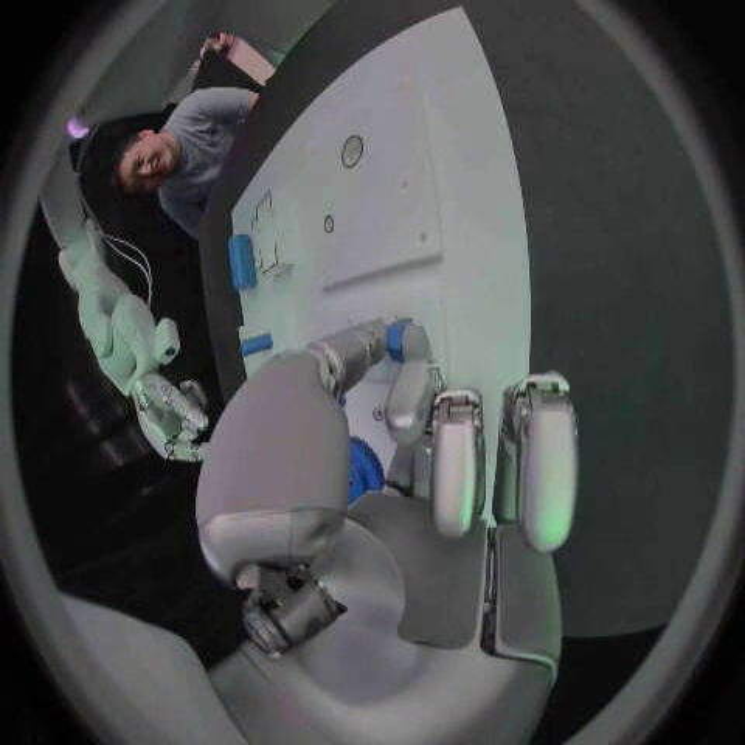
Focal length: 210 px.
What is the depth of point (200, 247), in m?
0.388
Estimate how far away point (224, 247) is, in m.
0.297
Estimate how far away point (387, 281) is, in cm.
14.1
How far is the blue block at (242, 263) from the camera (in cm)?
23.3
